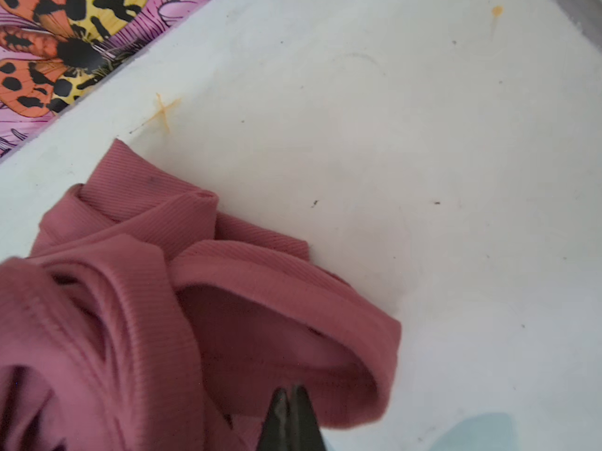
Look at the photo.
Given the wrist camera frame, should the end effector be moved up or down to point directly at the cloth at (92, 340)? up
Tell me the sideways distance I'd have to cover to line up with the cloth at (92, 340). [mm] left 53 mm
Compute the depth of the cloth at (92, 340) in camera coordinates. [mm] 87 mm
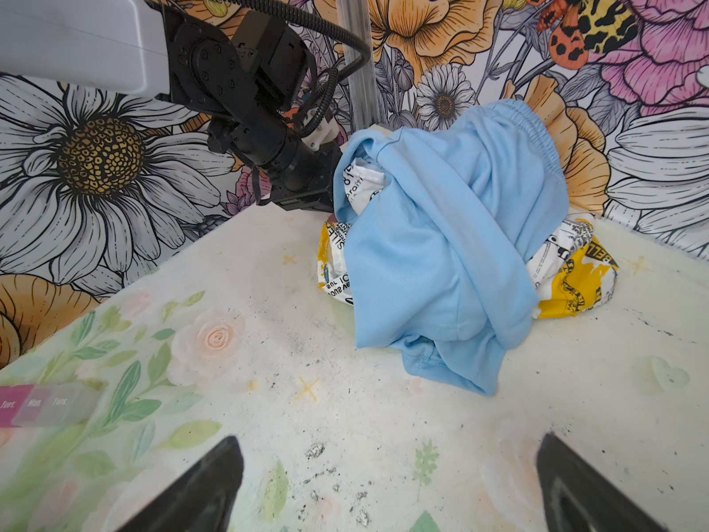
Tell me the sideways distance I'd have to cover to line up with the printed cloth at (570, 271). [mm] right 195 mm
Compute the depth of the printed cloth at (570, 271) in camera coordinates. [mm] 313 mm
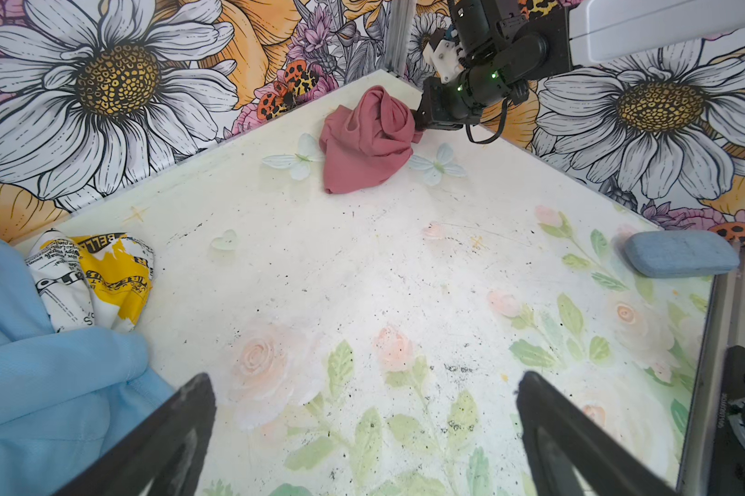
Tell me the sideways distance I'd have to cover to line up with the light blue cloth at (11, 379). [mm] left 254 mm
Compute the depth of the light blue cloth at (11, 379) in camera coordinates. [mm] 220 mm
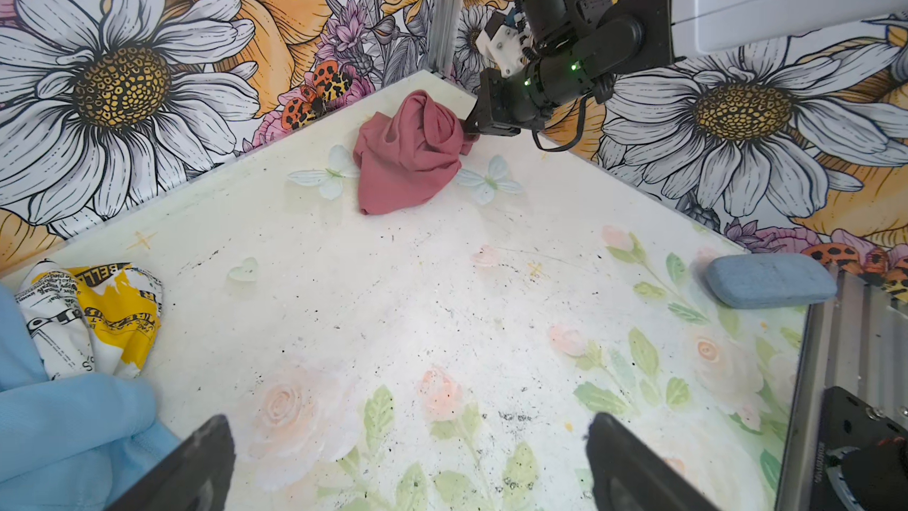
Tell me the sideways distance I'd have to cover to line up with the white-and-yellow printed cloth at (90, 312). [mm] left 282 mm
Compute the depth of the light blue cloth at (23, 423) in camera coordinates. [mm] 235 mm
